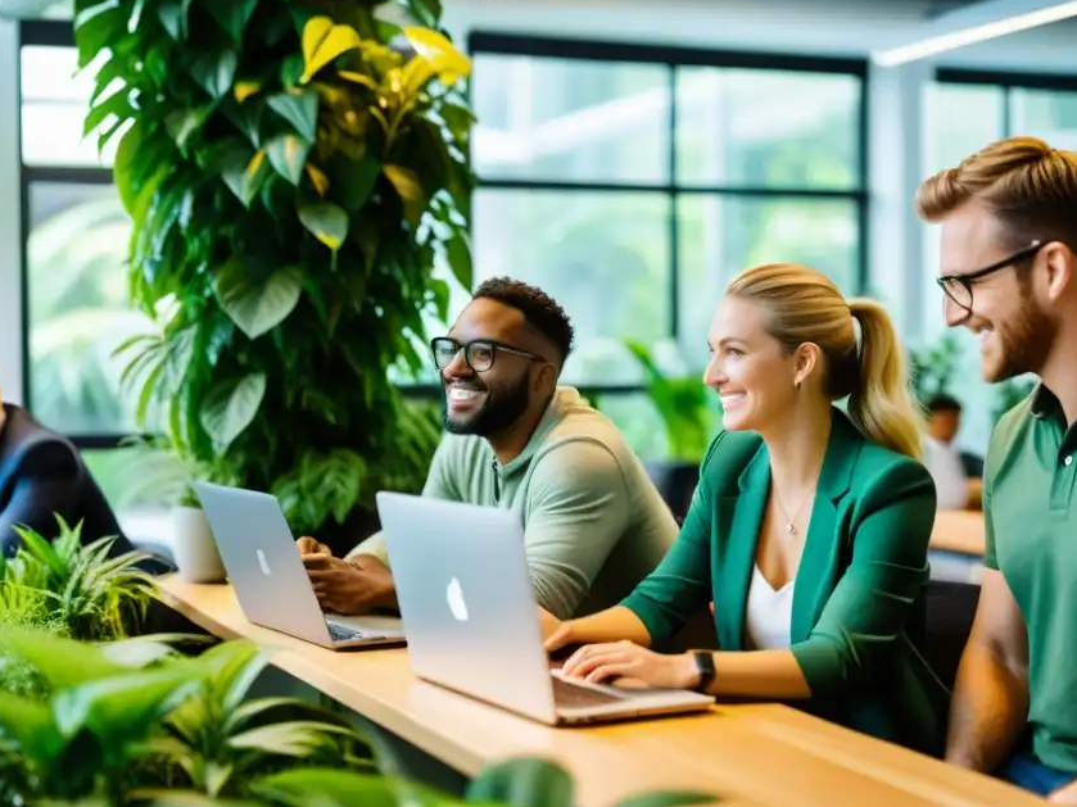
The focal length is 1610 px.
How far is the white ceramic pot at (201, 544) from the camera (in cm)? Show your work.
Endpoints: (180, 504), (206, 583)
Actual size ≈ 18.1 cm
Size in the image = √((206 − 180)² + (583 − 504)²) = 83 px
Distance = focal length × actual size / size in the image = 1610 × 18.1 / 83 = 351.1 cm
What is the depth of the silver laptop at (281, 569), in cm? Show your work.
Endpoints: (197, 482), (368, 647)
Actual size ≈ 40.5 cm
Size in the image = √((368 − 197)² + (647 − 482)²) = 238 px
Distance = focal length × actual size / size in the image = 1610 × 40.5 / 238 = 274.0 cm
